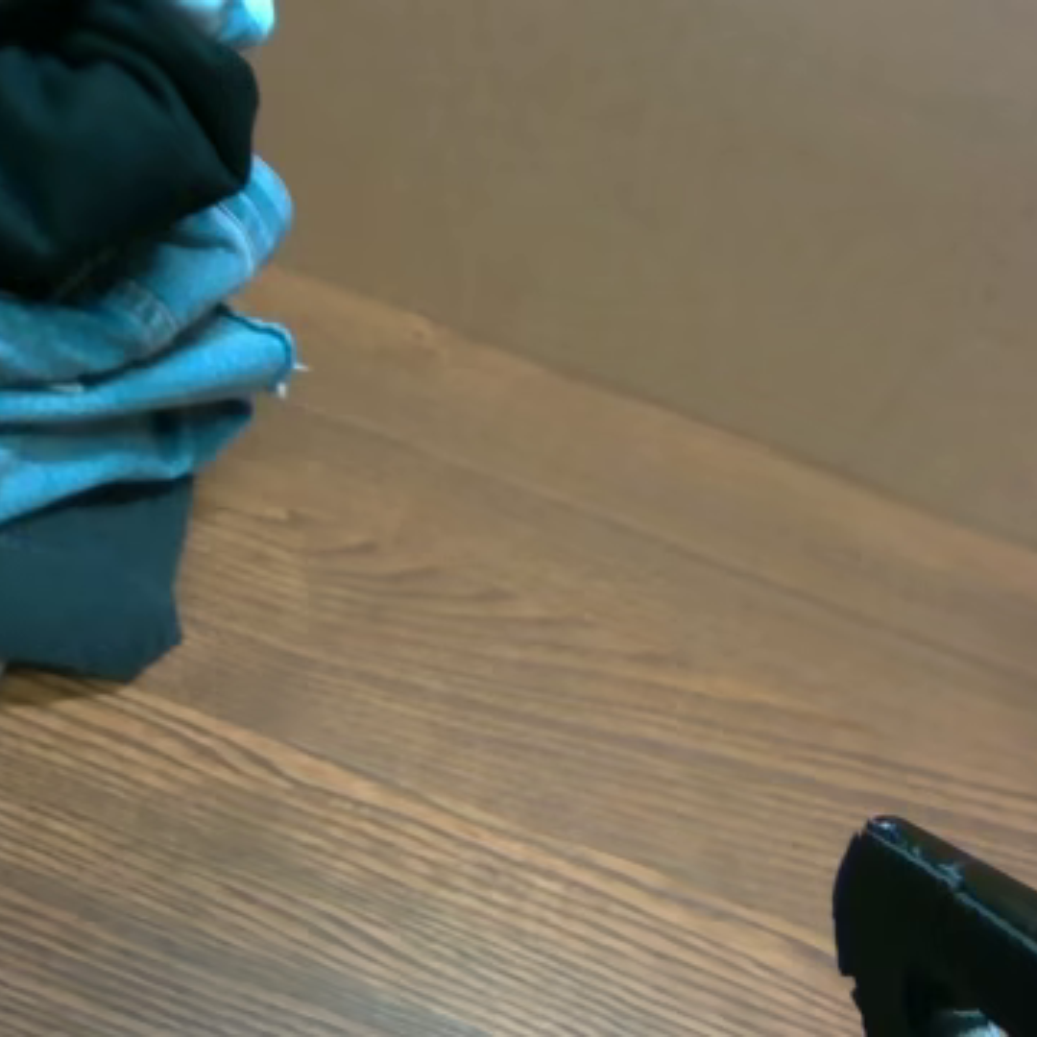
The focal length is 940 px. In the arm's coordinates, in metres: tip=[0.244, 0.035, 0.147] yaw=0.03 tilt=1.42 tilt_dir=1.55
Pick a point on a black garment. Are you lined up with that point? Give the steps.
Black garment: pixel (7, 142)
Going straight down, the gripper lands: below the picture
Gap right in the picture ~ -0.095 m
Gap up in the picture ~ 0.164 m
Picture right, in the arm's axes = (cos(yaw), sin(yaw)) = (cos(0.03), sin(0.03)) = (1.000, 0.030)
Picture up, in the arm's axes = (-sin(yaw), cos(yaw)) = (-0.030, 1.000)
Move = gap right * picture right + gap up * picture up = -0.095 * (1.000, 0.030) + 0.164 * (-0.030, 1.000) = (-0.100, 0.161) m
Target = tip + move = (0.244, 0.035) + (-0.100, 0.161) = (0.144, 0.196) m
Length of the move = sqrt((-0.100)**2 + 0.161**2) = 0.190 m
Lined up (within 0.02 m)? 0.190 >= 0.02, so no
